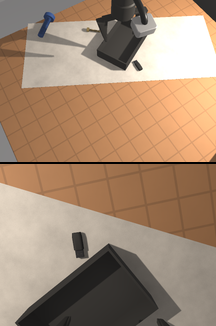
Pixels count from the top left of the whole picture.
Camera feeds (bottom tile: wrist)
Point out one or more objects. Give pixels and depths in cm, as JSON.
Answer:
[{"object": "tray", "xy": [92, 301], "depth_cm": 27.2}, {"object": "USB stick", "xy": [78, 244], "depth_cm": 25.1}]

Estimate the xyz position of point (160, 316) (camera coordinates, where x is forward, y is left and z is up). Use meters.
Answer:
(0.279, -0.087, -0.116)

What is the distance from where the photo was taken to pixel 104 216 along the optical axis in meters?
0.255

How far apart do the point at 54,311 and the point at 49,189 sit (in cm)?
19.2

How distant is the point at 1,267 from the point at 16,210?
0.095m

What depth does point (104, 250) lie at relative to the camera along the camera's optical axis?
0.729 ft

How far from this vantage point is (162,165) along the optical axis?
0.802ft

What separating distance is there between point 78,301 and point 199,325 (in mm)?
202

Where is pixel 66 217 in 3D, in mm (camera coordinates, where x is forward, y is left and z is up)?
(256, 64, 42)

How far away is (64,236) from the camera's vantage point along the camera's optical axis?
0.260 metres

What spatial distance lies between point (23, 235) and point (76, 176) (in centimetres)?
12.1

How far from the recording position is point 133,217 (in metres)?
0.256

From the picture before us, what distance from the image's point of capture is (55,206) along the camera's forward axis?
0.831 feet

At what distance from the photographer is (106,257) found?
26.2 centimetres

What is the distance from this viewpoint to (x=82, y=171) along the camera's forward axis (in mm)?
246
